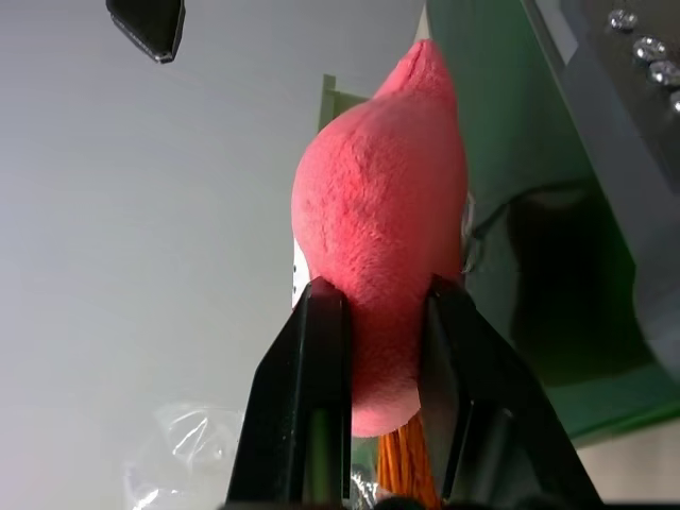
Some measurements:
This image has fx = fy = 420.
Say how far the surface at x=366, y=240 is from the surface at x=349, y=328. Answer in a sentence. The surface at x=349, y=328 lies at a distance from the surface at x=366, y=240 of about 1.8 cm.
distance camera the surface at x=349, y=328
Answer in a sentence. The distance between the camera and the surface at x=349, y=328 comes out to 8.0 cm.
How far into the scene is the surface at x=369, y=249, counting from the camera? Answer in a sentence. Along the camera's viewing axis, the surface at x=369, y=249 is 8.4 cm out.
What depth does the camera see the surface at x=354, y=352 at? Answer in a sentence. Relative to the camera, the surface at x=354, y=352 sits at a depth of 8.4 cm.
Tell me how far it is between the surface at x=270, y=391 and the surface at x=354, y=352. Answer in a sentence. The 3D distance between the surface at x=270, y=391 and the surface at x=354, y=352 comes to 2.3 cm.
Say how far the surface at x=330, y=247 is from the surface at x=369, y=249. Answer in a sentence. The surface at x=369, y=249 lies at a distance from the surface at x=330, y=247 of about 0.8 cm.
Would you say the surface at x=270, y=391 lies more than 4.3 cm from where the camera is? yep
